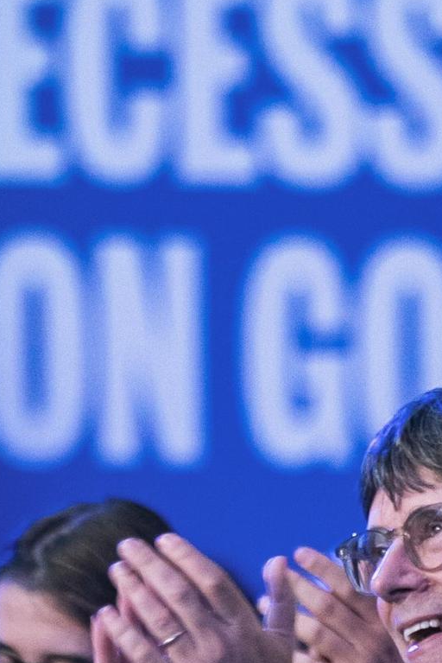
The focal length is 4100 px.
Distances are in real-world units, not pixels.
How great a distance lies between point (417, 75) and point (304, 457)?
90cm

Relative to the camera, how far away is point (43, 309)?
9103 mm

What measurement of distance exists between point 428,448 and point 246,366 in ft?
16.8

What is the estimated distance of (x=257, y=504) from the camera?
917cm

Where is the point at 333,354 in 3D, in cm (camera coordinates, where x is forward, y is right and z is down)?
(915, 25, 5)

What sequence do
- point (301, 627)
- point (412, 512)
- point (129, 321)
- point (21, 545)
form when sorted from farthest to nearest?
1. point (129, 321)
2. point (21, 545)
3. point (301, 627)
4. point (412, 512)

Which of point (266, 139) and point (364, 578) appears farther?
point (266, 139)

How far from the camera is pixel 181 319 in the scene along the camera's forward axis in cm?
916

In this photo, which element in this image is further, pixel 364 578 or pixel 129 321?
pixel 129 321

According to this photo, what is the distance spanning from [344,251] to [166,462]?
2.06 ft

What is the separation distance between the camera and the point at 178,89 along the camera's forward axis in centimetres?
923

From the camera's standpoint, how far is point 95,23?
30.4 ft

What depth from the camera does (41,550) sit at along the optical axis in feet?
19.5

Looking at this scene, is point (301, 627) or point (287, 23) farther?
point (287, 23)

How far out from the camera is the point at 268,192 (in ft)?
30.4

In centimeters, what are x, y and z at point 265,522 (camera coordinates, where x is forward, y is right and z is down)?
(917, 10, 43)

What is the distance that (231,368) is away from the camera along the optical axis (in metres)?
9.17

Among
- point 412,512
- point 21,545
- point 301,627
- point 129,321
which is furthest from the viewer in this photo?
point 129,321

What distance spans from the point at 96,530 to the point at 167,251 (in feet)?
10.7

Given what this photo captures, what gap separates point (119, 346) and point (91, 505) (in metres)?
2.94

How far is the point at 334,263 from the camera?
364 inches

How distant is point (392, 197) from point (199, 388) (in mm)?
622

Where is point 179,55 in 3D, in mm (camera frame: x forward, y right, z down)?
(9239, -92, -619)
